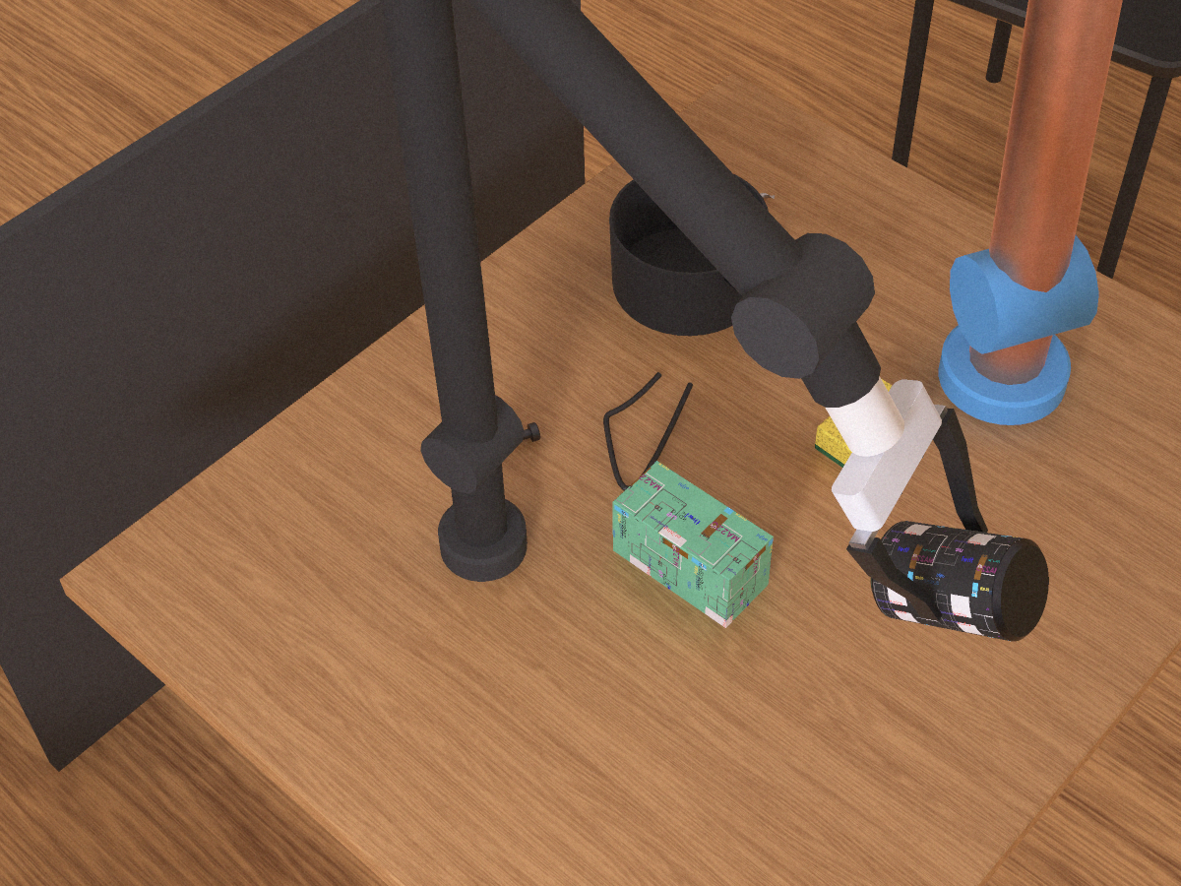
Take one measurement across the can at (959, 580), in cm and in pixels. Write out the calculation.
Actual size ≈ 7.2 cm
Edge pixels: (950, 628), (969, 530)
Apparent size = sqrt((969 - 950)^2 + (628 - 530)^2) = 100 px
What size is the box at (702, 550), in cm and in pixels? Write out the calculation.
Actual size ≈ 15.9 cm
Edge pixels: (621, 494), (761, 590)
Apparent size = sqrt((761 - 621)^2 + (590 - 494)^2) = 170 px
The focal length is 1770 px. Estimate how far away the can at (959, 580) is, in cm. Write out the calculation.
Distance from the camera = focal length * actual size / apparent size = 1770 * 7.2 / 100 = 127.4 cm
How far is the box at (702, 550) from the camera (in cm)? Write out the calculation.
Distance from the camera = focal length * actual size / apparent size = 1770 * 15.9 / 170 = 165.5 cm
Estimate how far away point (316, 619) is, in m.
1.673
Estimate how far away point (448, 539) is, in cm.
168.7
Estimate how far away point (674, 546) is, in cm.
163.0
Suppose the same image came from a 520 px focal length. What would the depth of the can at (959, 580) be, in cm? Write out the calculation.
Distance from the camera = focal length * actual size / apparent size = 520 * 7.2 / 100 = 37.4 cm
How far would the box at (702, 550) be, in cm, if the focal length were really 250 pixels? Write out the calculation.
Distance from the camera = focal length * actual size / apparent size = 250 * 15.9 / 170 = 23.4 cm
